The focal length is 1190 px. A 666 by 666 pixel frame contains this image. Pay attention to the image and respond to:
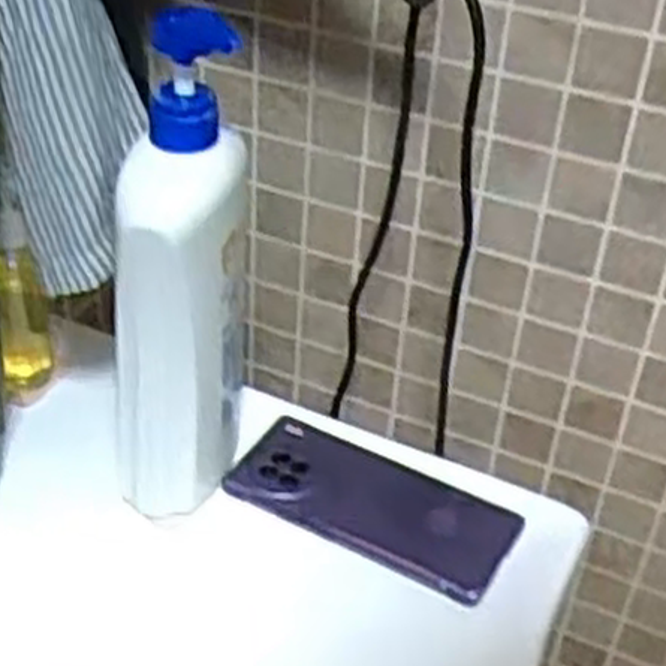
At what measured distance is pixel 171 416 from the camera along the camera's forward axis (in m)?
0.67

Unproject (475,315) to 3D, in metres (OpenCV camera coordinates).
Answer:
(0.098, -0.012, 0.837)

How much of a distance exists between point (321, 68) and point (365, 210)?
4.02 inches

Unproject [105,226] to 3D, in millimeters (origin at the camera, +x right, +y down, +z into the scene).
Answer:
(-127, -59, 659)

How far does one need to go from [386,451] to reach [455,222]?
16.4 centimetres

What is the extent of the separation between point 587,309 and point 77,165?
1.137 ft

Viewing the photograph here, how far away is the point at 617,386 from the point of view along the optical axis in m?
0.82

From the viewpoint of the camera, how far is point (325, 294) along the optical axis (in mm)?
890

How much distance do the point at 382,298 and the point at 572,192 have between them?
177 millimetres

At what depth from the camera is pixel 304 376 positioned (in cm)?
94.9

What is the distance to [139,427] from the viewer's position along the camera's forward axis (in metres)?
0.68

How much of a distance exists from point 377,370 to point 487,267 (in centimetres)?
14.5

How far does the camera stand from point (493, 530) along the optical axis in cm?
69.9

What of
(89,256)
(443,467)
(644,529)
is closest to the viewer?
(89,256)

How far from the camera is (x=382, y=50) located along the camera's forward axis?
2.514 feet

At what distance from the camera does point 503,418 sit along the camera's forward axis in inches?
34.65

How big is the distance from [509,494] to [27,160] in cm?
34.4

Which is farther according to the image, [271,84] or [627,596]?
[627,596]

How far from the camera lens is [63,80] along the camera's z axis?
2.019 ft

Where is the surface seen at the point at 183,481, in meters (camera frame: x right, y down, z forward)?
(-0.088, 0.088, 0.695)

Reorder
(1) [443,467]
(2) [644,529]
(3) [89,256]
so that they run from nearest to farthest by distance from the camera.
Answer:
(3) [89,256] < (1) [443,467] < (2) [644,529]

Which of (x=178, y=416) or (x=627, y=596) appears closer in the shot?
(x=178, y=416)

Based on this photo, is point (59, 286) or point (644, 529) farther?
point (644, 529)
